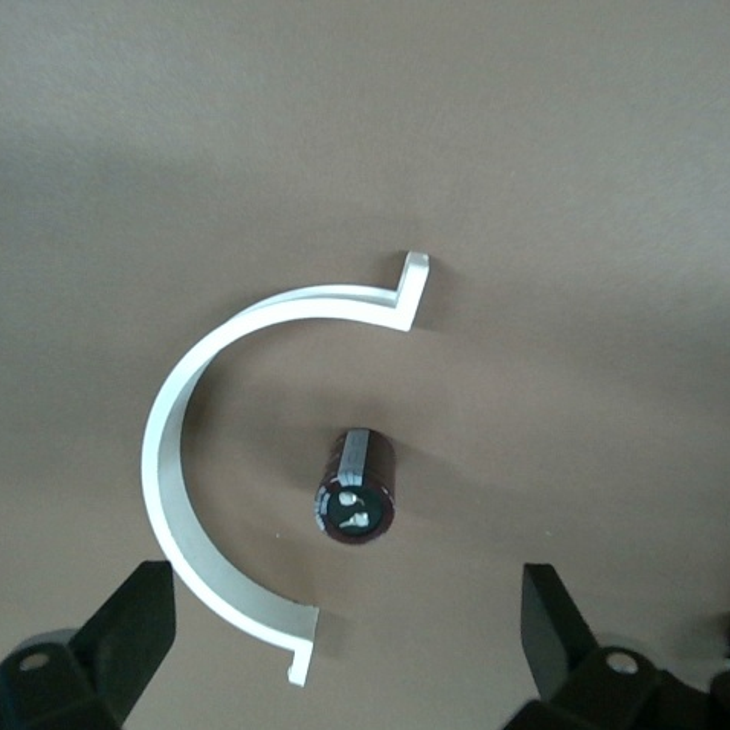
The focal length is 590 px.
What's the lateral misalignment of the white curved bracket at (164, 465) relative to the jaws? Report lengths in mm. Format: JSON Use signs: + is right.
{"right_mm": -82}
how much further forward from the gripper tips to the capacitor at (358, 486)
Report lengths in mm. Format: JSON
{"answer_mm": 50}
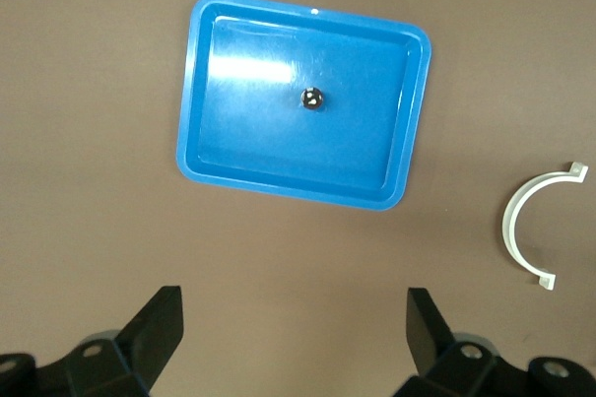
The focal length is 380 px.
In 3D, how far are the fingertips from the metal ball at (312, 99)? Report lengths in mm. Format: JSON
{"answer_mm": 381}
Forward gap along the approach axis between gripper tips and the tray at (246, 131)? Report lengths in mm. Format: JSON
{"answer_mm": 413}
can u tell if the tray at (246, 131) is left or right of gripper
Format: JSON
{"answer": "left"}
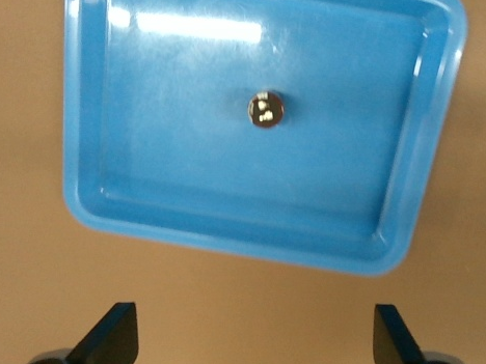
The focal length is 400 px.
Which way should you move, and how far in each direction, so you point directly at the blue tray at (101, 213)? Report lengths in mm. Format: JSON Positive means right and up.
{"right_mm": -165, "up_mm": 4}
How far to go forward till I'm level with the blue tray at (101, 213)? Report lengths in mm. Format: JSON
{"answer_mm": 229}
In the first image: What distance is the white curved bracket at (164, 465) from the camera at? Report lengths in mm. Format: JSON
{"answer_mm": 245}
